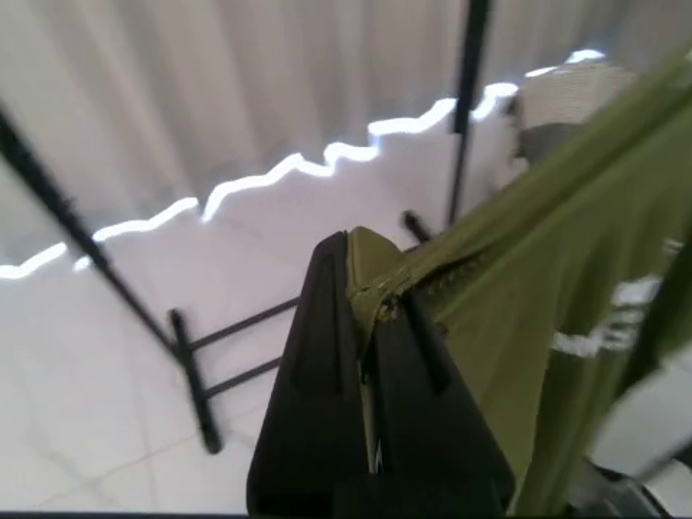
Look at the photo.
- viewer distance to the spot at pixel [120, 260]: 55 inches
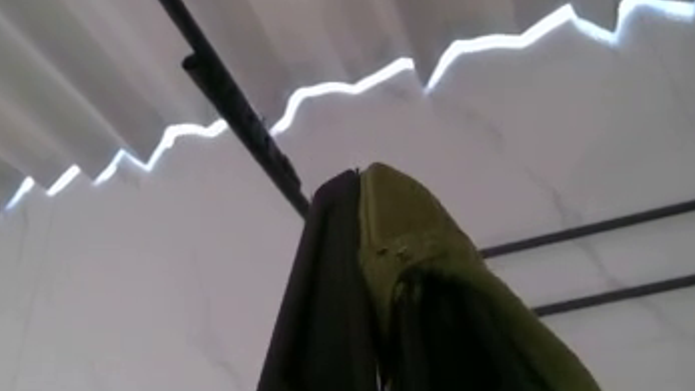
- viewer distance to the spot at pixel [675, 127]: 52 inches
